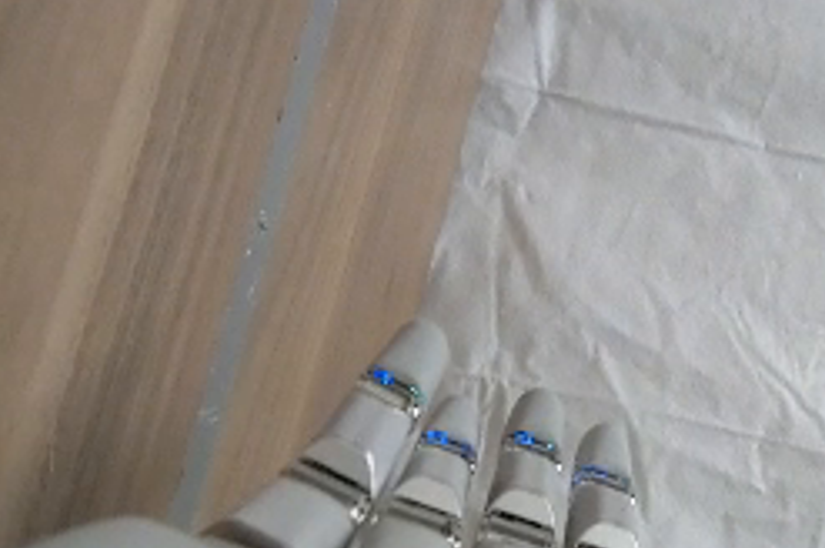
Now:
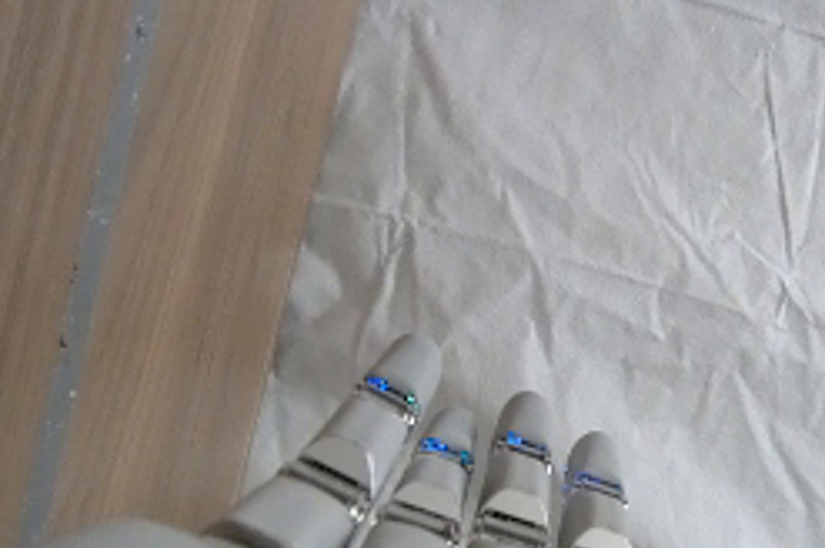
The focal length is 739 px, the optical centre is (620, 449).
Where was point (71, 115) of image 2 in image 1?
[191, 318]
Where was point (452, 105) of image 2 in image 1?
[543, 265]
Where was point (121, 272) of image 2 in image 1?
[226, 470]
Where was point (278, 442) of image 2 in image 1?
out of view
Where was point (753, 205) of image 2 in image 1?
out of view
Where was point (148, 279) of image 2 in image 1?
[250, 471]
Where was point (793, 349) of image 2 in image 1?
out of view
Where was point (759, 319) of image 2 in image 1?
out of view
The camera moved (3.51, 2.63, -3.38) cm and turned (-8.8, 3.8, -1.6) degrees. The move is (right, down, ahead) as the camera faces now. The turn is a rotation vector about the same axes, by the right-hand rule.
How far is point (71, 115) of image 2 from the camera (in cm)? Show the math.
In image 1: (191, 318)
Lens distortion: small, but non-square pixels can throw off triangulation
Estimated depth ≈ 23.3 cm
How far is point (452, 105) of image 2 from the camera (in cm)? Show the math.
In image 1: (543, 265)
Lens distortion: small, but non-square pixels can throw off triangulation
Estimated depth ≈ 51.8 cm
